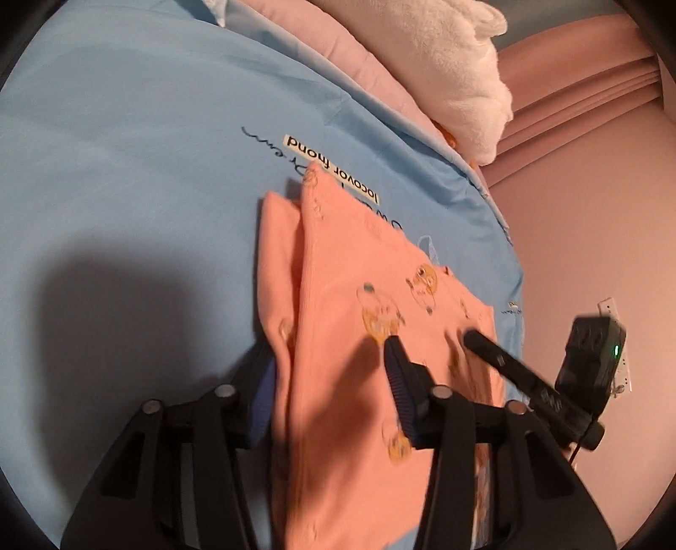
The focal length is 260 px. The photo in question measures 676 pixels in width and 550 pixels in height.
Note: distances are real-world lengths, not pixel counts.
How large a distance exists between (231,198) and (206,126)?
2.17 inches

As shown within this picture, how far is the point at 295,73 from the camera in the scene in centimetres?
18.1

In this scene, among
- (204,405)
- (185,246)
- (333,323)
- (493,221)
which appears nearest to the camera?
(204,405)

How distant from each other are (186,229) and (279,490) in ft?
0.401

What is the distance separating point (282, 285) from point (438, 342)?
0.126 meters

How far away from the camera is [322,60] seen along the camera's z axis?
193 millimetres

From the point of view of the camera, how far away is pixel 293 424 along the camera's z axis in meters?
0.095

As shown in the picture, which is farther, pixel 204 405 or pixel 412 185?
pixel 412 185

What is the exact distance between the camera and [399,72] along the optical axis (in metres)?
0.265

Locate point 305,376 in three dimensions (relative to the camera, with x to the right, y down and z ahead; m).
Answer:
(-0.014, 0.041, 0.104)

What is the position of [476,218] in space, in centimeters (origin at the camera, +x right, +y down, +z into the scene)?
(23.6, -10.3, 39.7)

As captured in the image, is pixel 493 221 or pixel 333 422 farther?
pixel 493 221

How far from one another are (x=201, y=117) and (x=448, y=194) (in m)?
0.321

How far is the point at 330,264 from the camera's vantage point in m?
0.139

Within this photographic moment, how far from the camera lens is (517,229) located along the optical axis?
113.4 cm

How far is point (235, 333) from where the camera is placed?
10.3 cm

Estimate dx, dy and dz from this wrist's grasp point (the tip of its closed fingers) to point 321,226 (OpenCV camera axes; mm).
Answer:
(-9, -64, 11)

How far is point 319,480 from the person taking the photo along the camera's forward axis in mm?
92

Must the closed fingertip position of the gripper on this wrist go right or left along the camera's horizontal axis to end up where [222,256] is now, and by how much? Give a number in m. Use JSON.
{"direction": "left", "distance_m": 0.053}

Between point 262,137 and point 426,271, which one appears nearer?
point 262,137

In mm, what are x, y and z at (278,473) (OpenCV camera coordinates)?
(-26, 84, 88)

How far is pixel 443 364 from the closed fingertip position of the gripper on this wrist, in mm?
92

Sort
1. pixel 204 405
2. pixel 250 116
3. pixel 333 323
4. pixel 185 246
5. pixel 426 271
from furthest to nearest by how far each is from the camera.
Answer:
pixel 426 271 > pixel 250 116 > pixel 333 323 > pixel 185 246 > pixel 204 405

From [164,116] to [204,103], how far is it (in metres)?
0.034

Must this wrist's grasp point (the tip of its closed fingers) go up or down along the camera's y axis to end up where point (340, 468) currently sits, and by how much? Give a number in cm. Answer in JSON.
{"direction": "down", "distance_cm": 5.6}

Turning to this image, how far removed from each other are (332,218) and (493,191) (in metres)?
1.504

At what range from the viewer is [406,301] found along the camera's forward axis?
0.180 meters
